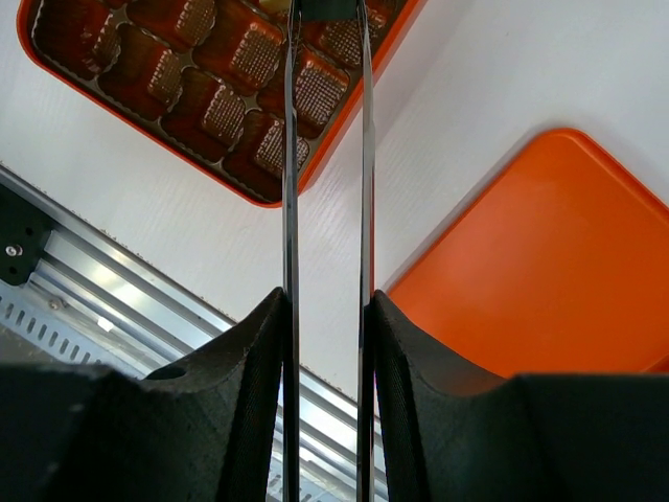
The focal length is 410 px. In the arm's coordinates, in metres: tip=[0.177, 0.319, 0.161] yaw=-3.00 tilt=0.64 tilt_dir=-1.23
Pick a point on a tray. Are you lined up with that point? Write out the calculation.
Tray: at (186, 70)
Spot straight below the gripper: (361, 226)
Error right in the picture ≈ -0.107 m
Error up in the picture ≈ 0.099 m
Picture right, in the arm's axes = (cos(yaw), sin(yaw)) = (cos(-3.00), sin(-3.00)) = (-0.990, -0.141)
Picture up, in the arm's axes = (-sin(yaw), cos(yaw)) = (0.141, -0.990)
Move = error right * picture right + error up * picture up = -0.107 * (-0.990, -0.141) + 0.099 * (0.141, -0.990) = (0.120, -0.083) m
Target = tip + move = (0.177, 0.319) + (0.120, -0.083) = (0.297, 0.236) m
Distance to move = sqrt(0.120^2 + (-0.083)^2) = 0.146 m
Lined up (within 0.02 m)? 0.146 >= 0.02, so no
